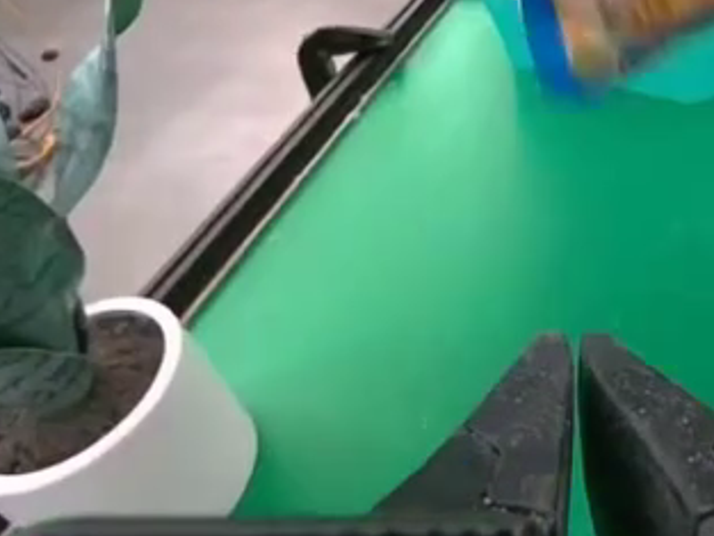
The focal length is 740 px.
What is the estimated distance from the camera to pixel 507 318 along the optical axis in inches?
14.34

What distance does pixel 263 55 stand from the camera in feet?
9.28

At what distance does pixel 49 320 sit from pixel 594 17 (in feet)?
0.72

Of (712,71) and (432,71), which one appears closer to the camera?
(712,71)

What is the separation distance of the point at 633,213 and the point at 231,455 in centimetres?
23.4

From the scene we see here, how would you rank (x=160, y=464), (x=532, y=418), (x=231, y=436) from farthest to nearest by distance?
(x=231, y=436), (x=160, y=464), (x=532, y=418)

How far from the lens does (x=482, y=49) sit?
0.57 metres

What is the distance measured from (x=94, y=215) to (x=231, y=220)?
2003mm

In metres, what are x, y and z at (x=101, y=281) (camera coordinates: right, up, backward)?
(-0.648, -0.032, -2.098)

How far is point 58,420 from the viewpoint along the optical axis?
1.040 feet

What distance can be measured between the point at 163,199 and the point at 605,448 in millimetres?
2304

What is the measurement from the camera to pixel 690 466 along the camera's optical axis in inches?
2.45

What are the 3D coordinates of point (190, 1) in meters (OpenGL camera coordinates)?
(-0.740, 1.222, -3.530)

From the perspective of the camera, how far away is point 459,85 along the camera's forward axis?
0.54 meters

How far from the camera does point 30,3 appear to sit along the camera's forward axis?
165.36 inches

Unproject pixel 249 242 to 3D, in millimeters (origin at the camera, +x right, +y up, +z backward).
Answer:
(-64, 16, -487)

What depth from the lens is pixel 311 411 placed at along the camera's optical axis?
1.215ft

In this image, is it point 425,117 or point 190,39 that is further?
point 190,39

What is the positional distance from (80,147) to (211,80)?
8.737 ft

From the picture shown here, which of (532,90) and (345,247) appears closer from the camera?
(345,247)

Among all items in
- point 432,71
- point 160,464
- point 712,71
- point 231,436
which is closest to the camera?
point 160,464

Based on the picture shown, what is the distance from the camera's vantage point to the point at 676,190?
15.06 inches

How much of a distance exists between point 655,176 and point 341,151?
227mm
